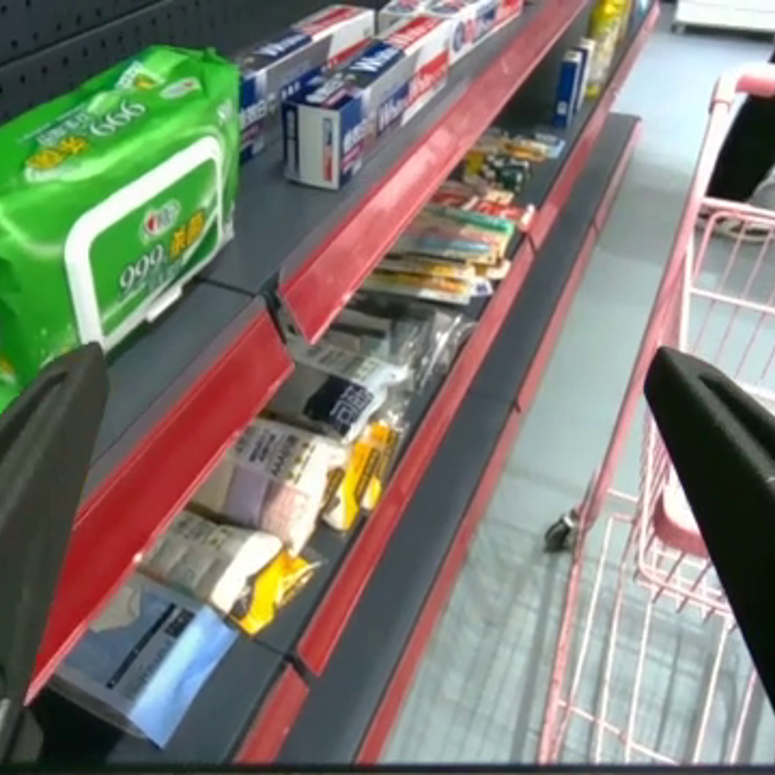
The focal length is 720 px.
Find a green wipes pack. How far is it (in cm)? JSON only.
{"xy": [72, 205], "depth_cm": 29.8}
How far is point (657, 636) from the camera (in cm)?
123.7
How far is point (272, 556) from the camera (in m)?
0.74
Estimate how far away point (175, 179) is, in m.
0.34
